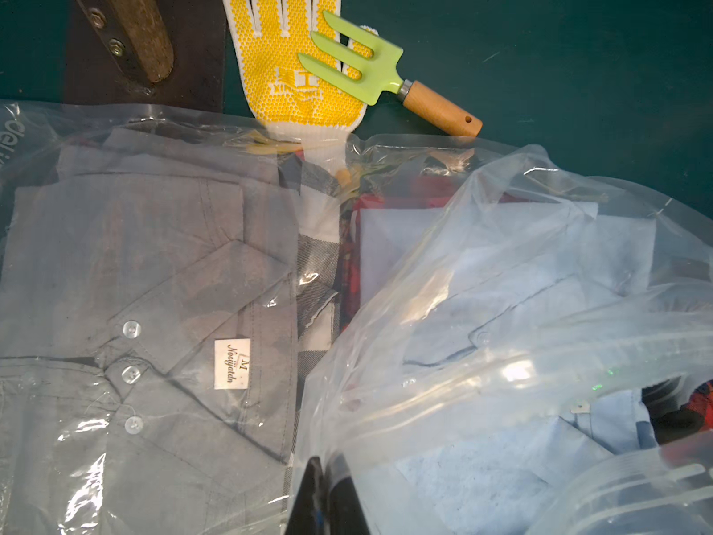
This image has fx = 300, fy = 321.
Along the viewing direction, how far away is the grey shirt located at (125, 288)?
about 187 millimetres
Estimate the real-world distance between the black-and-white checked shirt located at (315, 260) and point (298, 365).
about 75 millimetres
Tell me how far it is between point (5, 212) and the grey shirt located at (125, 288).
about 110 millimetres
